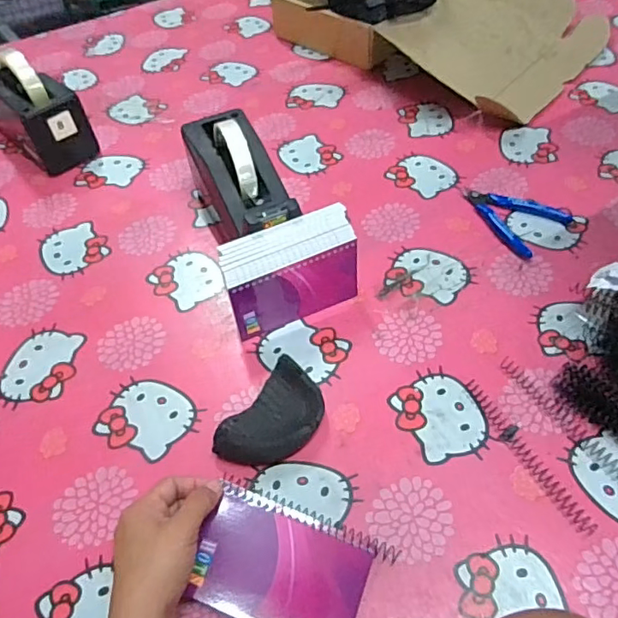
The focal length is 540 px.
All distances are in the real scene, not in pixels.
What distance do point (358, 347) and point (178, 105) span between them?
1.684ft

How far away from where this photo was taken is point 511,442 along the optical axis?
455 mm

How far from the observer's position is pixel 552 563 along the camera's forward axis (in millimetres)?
401

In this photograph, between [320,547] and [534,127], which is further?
[534,127]

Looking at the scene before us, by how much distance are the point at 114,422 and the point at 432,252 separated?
1.221 feet

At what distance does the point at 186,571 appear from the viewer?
36.0cm

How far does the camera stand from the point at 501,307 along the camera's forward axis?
1.797 feet

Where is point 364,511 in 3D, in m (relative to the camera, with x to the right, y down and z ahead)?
(0.044, 0.162, 0.430)

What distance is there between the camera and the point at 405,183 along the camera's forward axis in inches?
26.43

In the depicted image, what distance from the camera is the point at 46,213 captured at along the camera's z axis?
2.212 ft

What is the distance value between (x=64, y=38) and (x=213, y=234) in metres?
0.632

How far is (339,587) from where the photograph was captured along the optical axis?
0.390 m

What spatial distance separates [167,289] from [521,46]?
66.9 centimetres

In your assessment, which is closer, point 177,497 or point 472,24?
point 177,497

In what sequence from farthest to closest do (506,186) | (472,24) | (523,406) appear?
(472,24), (506,186), (523,406)

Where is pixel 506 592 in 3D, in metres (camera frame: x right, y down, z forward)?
(0.143, 0.206, 0.390)

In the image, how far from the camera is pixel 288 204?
1.727 ft

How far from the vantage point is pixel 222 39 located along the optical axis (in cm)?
93.9

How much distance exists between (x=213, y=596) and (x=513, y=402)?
29.5 centimetres

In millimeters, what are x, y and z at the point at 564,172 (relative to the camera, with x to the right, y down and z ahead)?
(320, -171, 672)

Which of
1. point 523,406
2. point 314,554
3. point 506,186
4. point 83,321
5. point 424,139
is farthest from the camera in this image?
point 424,139

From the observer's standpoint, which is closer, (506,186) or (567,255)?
(567,255)

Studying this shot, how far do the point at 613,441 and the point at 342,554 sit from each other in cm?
24.5
